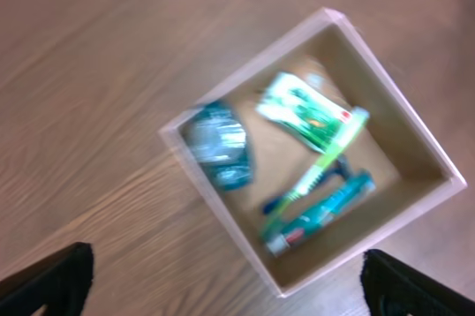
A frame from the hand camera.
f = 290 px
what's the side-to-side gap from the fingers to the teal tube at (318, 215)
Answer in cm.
10.6 cm to the right
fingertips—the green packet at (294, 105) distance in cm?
approx. 25.9 cm
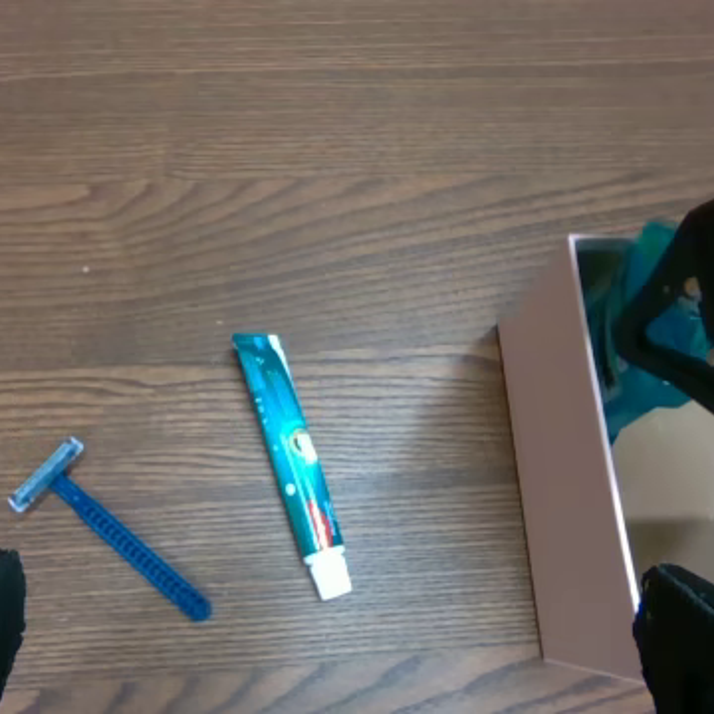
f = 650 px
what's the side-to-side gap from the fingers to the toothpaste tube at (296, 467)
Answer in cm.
1.5 cm to the left
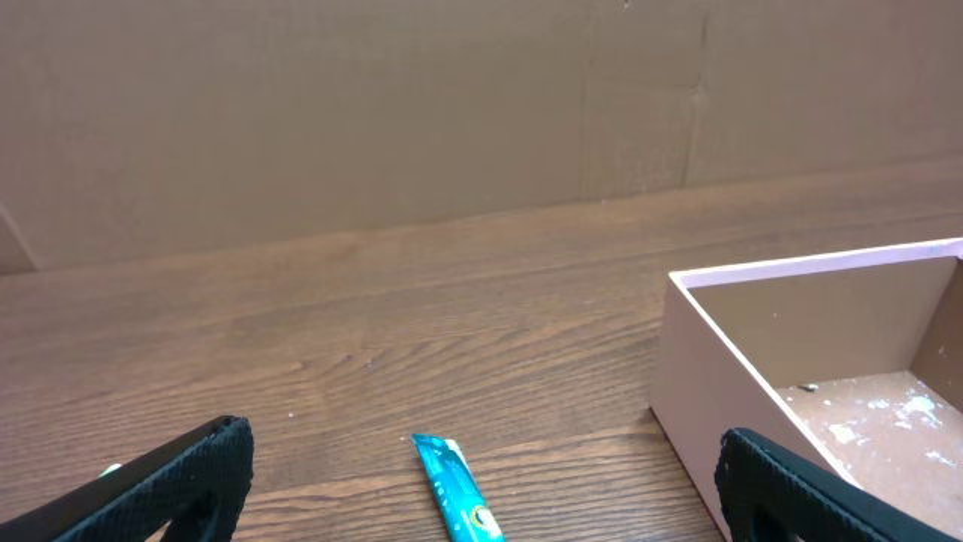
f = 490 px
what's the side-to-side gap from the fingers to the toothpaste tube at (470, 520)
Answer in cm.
0.6 cm to the left
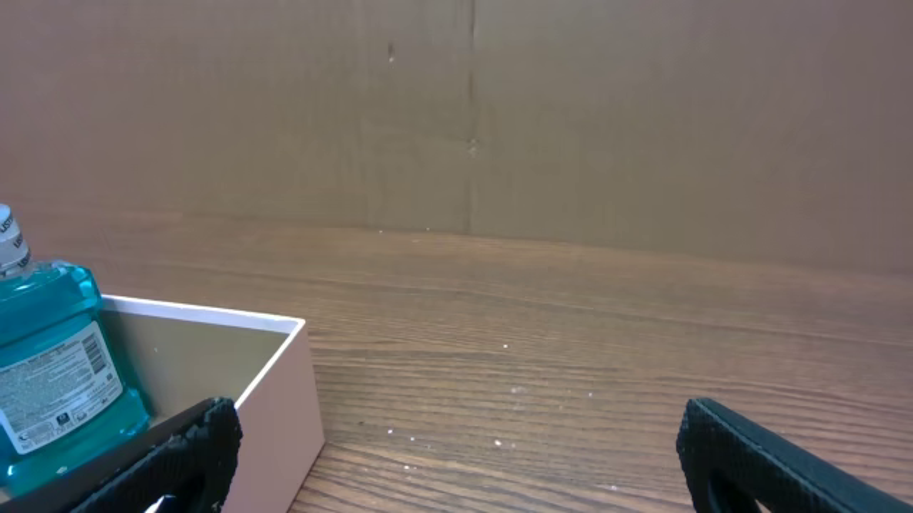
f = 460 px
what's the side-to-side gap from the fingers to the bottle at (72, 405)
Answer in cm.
22.4 cm to the left
